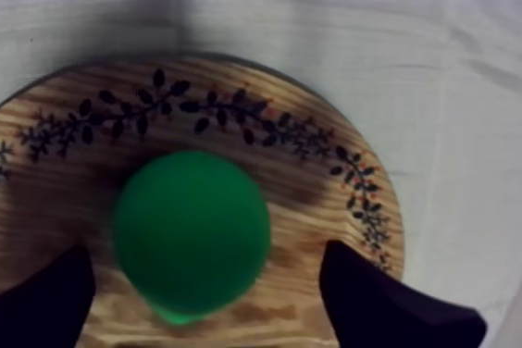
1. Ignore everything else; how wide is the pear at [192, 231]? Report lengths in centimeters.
It measures about 6.1 centimeters.
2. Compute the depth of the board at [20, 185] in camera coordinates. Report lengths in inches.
About 5.7 inches from the camera.
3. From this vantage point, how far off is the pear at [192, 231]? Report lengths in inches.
Approximately 4.8 inches.
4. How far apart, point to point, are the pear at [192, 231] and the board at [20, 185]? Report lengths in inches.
Close to 3.3 inches.
